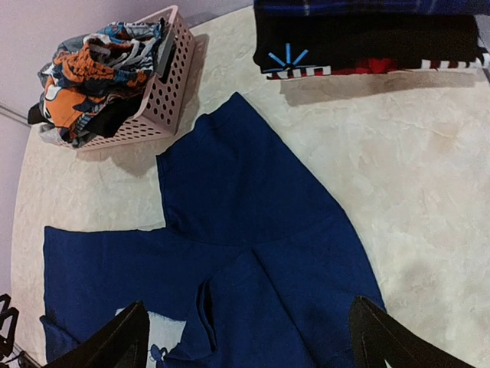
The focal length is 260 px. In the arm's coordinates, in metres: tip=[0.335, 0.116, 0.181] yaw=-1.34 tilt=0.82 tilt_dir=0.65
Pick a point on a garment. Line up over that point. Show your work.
Garment: at (317, 41)
Where the gripper would land: (315, 280)
Offset right in the picture ≈ 0.038 m
Offset up in the picture ≈ 0.215 m
Picture right, in the arm's axes = (cos(yaw), sin(yaw)) = (cos(-1.34), sin(-1.34)) = (0.229, -0.973)
Picture up, in the arm's axes = (-sin(yaw), cos(yaw)) = (0.973, 0.229)
Move = offset right × picture right + offset up × picture up = 0.038 × (0.229, -0.973) + 0.215 × (0.973, 0.229) = (0.218, 0.012) m
New position = tip + move = (0.335, 0.116) + (0.218, 0.012) = (0.553, 0.128) m
Length of the move = √(0.218² + 0.012²) = 0.218 m
Lined up to begin with (within 0.02 m)? 0.218 ≥ 0.02, so no
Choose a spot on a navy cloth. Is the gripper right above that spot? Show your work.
Navy cloth: at (240, 197)
Where the gripper would land: (315, 280)
Offset right in the picture ≈ -0.080 m
Offset up in the picture ≈ 0.094 m
Picture right, in the arm's axes = (cos(yaw), sin(yaw)) = (cos(-1.34), sin(-1.34)) = (0.229, -0.973)
Picture up, in the arm's axes = (-sin(yaw), cos(yaw)) = (0.973, 0.229)
Move = offset right × picture right + offset up × picture up = -0.080 × (0.229, -0.973) + 0.094 × (0.973, 0.229) = (0.073, 0.099) m
New position = tip + move = (0.335, 0.116) + (0.073, 0.099) = (0.408, 0.215) m
Length of the move = √(0.073² + 0.099²) = 0.123 m
Lined up (within 0.02 m)? 0.123 ≥ 0.02, so no
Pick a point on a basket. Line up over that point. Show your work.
Basket: at (155, 120)
Where the gripper would land: (315, 280)
Offset right in the picture ≈ -0.177 m
Offset up in the picture ≈ 0.196 m
Picture right, in the arm's axes = (cos(yaw), sin(yaw)) = (cos(-1.34), sin(-1.34)) = (0.229, -0.973)
Picture up, in the arm's axes = (-sin(yaw), cos(yaw)) = (0.973, 0.229)
Move = offset right × picture right + offset up × picture up = -0.177 × (0.229, -0.973) + 0.196 × (0.973, 0.229) = (0.150, 0.217) m
New position = tip + move = (0.335, 0.116) + (0.150, 0.217) = (0.485, 0.333) m
Length of the move = √(0.150² + 0.217²) = 0.264 m
Lined up to begin with (within 0.02 m)? 0.264 ≥ 0.02, so no
